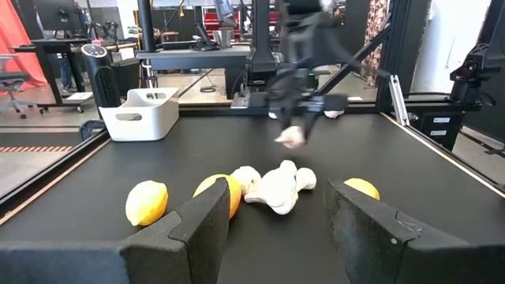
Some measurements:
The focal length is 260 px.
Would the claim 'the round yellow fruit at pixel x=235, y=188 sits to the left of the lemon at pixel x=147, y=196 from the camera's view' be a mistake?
yes

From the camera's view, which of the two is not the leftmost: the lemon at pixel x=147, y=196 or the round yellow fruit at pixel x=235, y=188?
the round yellow fruit

